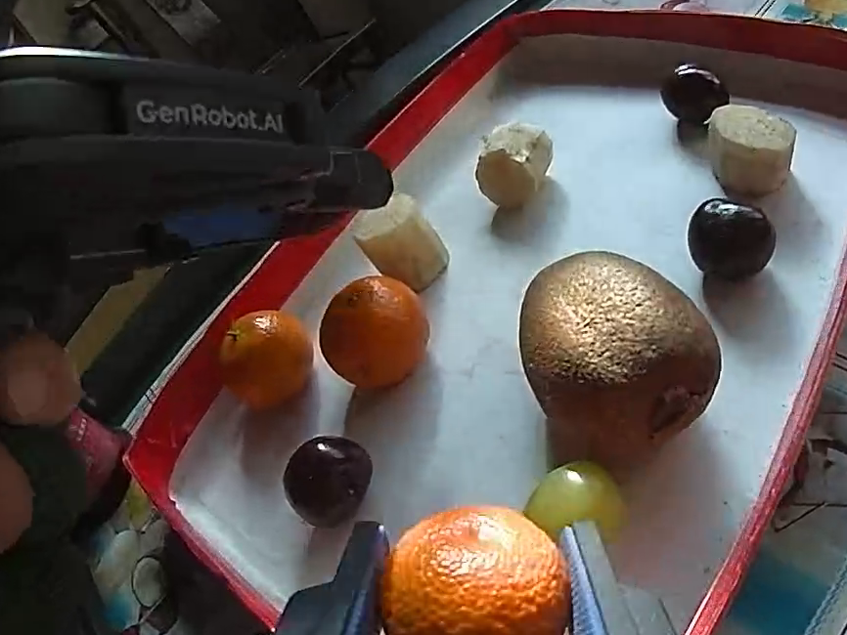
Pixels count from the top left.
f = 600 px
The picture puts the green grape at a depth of 13.7 cm.
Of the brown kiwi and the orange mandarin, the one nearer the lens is the orange mandarin.
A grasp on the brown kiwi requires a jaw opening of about 4.7 cm.
